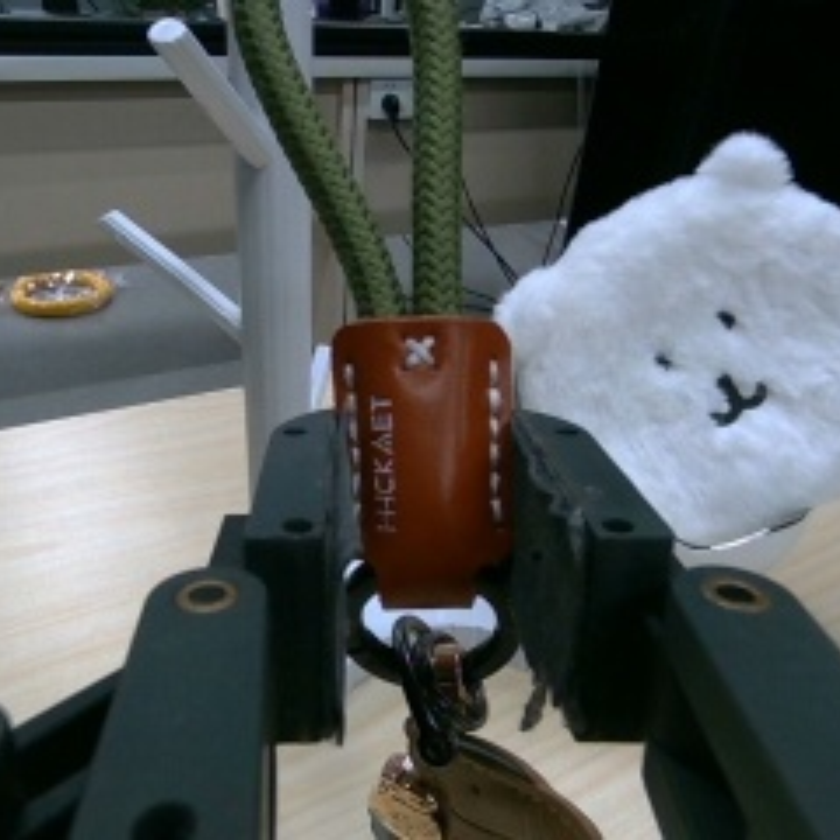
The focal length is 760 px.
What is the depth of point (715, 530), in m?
0.263
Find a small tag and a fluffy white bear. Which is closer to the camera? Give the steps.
Small tag: pixel (421, 369), depth ≈ 9.8 cm
Fluffy white bear: pixel (712, 330), depth ≈ 26.8 cm
Depths: 9.8 < 26.8
Closer: small tag
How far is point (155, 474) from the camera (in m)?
0.387
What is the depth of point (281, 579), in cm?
7.6
